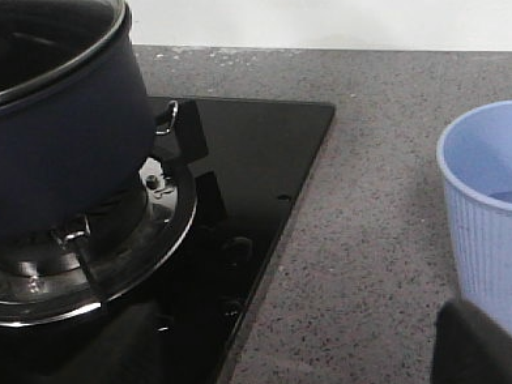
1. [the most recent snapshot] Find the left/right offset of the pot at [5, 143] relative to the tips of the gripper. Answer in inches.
Left: 5.7 in
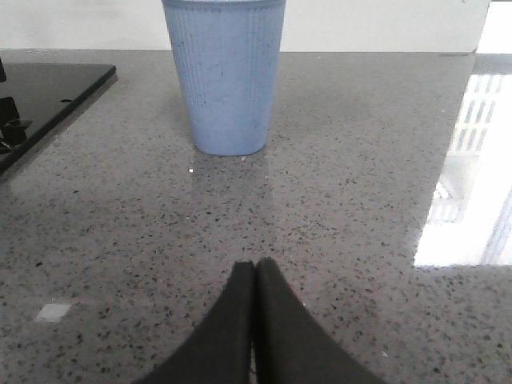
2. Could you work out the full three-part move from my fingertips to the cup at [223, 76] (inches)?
Left: 0.9 in, up: 1.8 in, forward: 6.2 in
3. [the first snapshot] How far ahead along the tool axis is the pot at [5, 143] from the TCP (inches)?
Roughly 7.8 in
